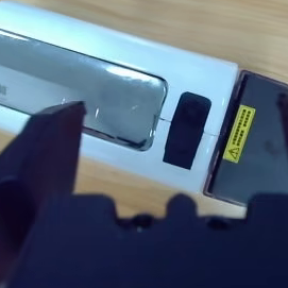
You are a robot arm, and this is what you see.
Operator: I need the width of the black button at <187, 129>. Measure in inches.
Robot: Roughly 0.8 inches.
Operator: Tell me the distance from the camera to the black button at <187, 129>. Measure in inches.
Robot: Roughly 7.8 inches.
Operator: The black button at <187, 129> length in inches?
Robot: Roughly 1.9 inches.
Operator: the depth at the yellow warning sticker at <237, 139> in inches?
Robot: Roughly 9.8 inches.
